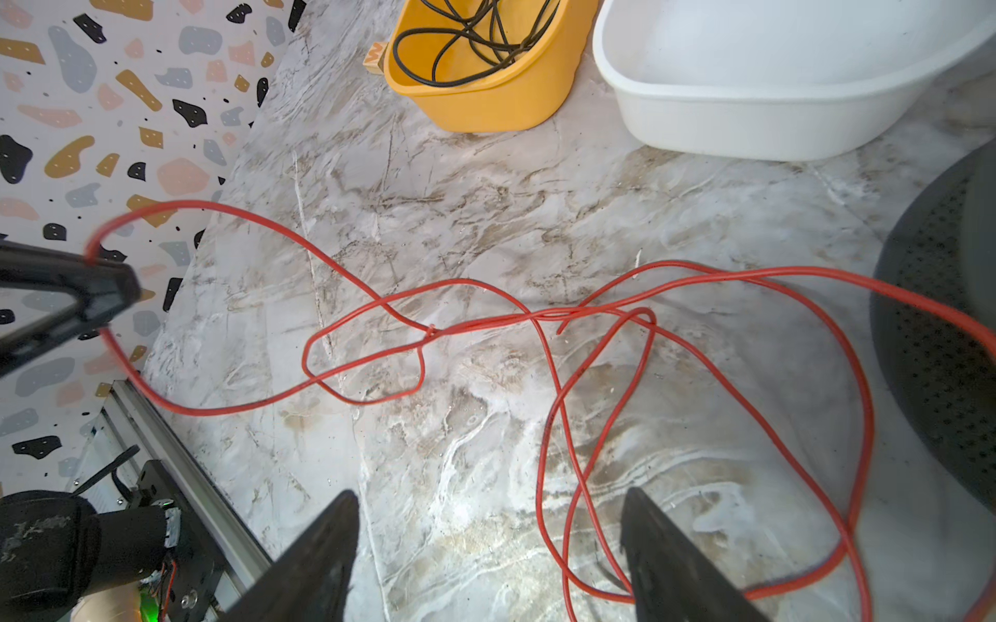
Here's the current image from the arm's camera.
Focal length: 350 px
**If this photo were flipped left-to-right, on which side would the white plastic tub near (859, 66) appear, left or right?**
Left

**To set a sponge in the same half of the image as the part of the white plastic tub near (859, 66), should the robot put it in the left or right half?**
Right

